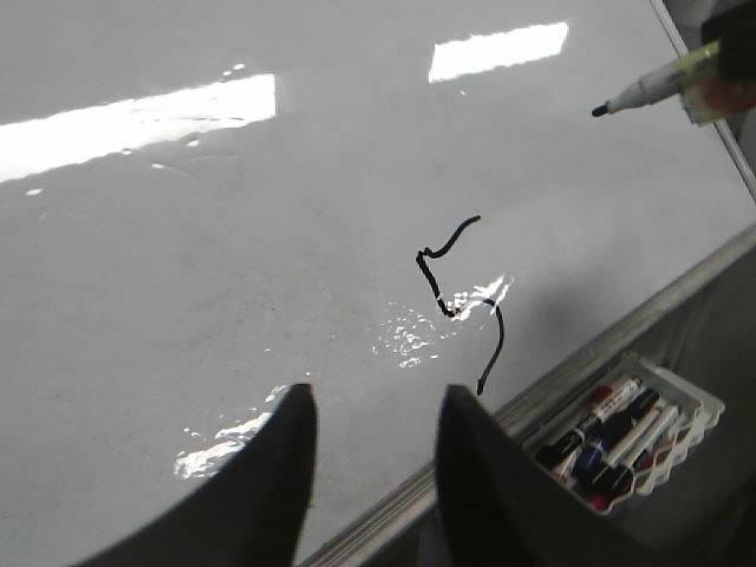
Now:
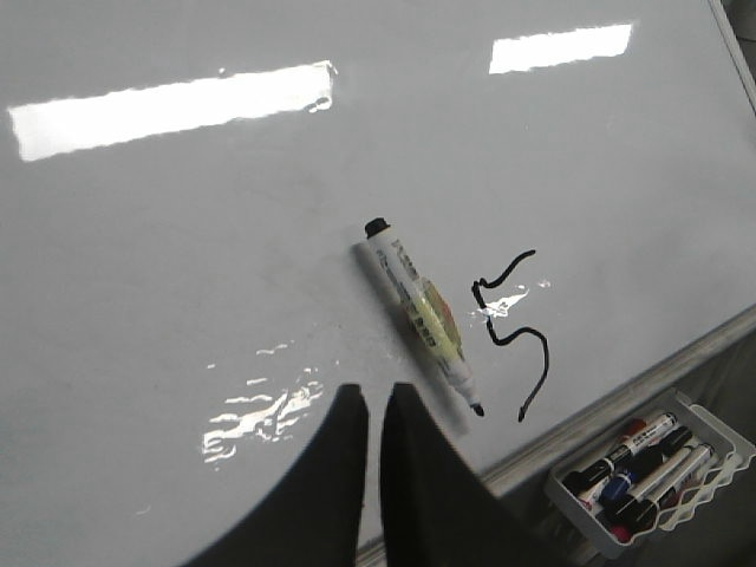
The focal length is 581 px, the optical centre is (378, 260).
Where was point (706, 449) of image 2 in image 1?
[674, 408]
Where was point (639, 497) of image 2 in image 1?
[613, 464]
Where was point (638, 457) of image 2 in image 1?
[608, 424]
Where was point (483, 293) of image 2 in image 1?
[429, 263]
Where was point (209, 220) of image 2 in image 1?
[108, 202]
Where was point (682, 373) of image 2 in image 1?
[641, 330]
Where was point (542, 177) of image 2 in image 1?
[480, 139]
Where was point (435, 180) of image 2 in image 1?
[365, 147]
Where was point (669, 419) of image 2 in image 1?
[634, 383]
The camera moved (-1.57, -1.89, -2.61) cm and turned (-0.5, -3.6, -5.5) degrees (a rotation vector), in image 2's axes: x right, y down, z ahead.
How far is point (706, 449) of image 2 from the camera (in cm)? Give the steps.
Same point in image 1: (674, 408)
Lens distortion: small
Without the rotation = (674, 408) rotated by (0.5, 3.6, 5.5) degrees = (705, 438)
Parallax in y = 438 − 449 = -11 px
Pixels from centre = 438 − 260 = 178 px
Depth = (focal length × move down − pixels from centre × move ahead) ÷ parallax = (581 × (-1.89) − 178 × (-2.61)) ÷ (-11) = (-1098.09 − (-464.58)) ÷ (-11) = -633.51 ÷ (-11) = 57.6 cm
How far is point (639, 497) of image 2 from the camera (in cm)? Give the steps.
Same point in image 1: (613, 464)
Lens distortion: small
Without the rotation = (613, 464) rotated by (0.5, 3.6, 5.5) degrees = (635, 488)
Parallax in y = 488 − 497 = -9 px, too small to triangulate
Estimated depth ≈ 52.3 cm
